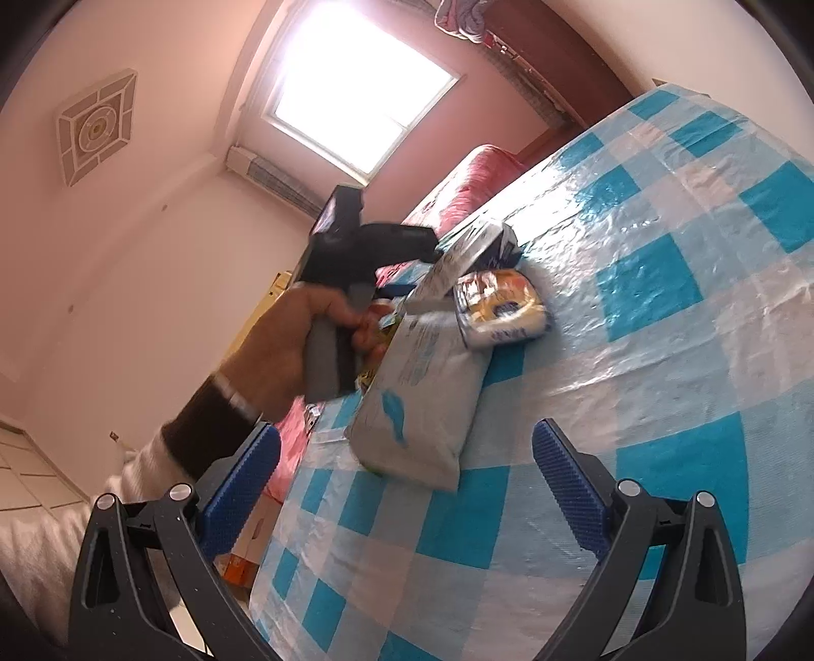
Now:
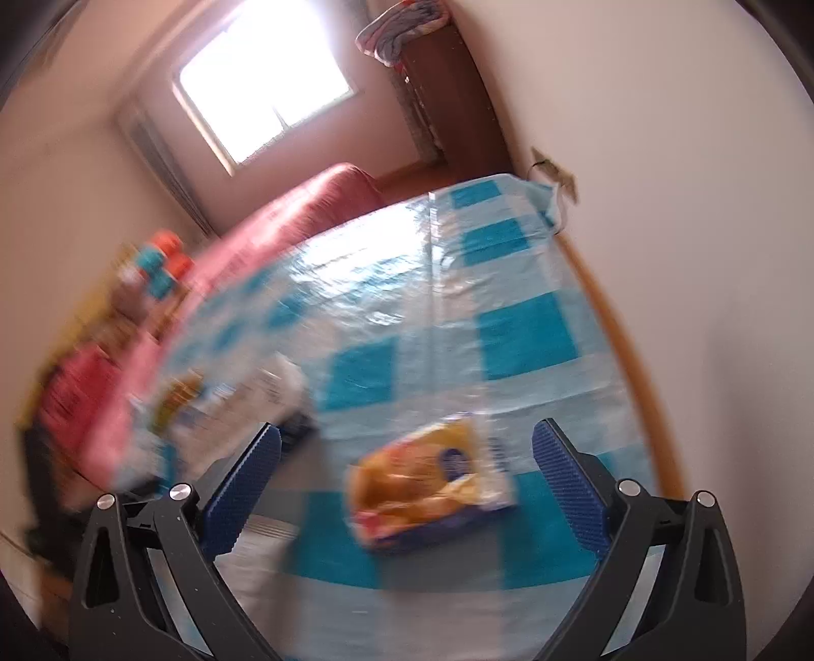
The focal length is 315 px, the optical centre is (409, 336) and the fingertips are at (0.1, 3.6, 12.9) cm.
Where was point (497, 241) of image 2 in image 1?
[708, 132]
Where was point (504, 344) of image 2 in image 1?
[781, 215]
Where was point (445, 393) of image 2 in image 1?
[756, 275]
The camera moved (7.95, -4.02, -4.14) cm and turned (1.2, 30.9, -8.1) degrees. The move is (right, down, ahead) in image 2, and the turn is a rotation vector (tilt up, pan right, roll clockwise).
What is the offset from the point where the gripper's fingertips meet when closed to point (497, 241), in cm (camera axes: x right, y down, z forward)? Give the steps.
Same point in image 1: (708, 132)
Lens distortion: too large to triangulate
Depth by eye: about 26.0 cm
Right of the camera: about 7.7 cm
Down from the camera: about -8.4 cm
From the fingertips = (right, down, depth) - fingertips = (7.7, -8.4, 26.0) - (0.1, 3.6, 12.9) = (7.6, -12.0, 13.1) cm
If I closed now, would that point be between the fingertips? no
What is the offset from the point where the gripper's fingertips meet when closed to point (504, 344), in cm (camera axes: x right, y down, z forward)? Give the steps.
Same point in image 1: (781, 215)
Lens distortion: too large to triangulate
Depth by eye: about 18.8 cm
Right of the camera = (x - centre x) * depth / focal length = (504 - 409) * 18.8 / 315 = 5.7 cm
Down from the camera = (y - centre y) * depth / focal length = (344 - 336) * 18.8 / 315 = 0.5 cm
From the fingertips = (right, down, depth) - fingertips = (5.7, 0.5, 18.8) - (0.1, 3.6, 12.9) = (5.6, -3.1, 5.9) cm
If I closed now, would that point be between the fingertips? no
